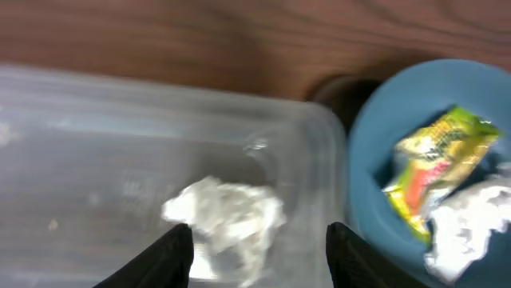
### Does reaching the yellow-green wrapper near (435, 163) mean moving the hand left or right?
Right

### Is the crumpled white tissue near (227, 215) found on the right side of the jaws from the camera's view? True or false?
False

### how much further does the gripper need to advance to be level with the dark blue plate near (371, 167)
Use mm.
133 mm

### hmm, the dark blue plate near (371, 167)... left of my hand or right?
Right

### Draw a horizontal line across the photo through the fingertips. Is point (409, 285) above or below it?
Below

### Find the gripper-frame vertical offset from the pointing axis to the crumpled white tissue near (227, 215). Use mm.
Down 48 mm

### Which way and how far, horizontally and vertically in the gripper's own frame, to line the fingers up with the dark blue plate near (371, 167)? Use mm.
Right 105 mm, down 50 mm

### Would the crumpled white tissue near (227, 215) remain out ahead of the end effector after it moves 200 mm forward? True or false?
False

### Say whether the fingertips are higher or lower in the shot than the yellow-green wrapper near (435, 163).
Lower

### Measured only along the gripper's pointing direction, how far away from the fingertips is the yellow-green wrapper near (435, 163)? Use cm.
12.7 cm

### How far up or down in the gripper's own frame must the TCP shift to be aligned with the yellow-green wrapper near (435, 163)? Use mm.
Down 43 mm

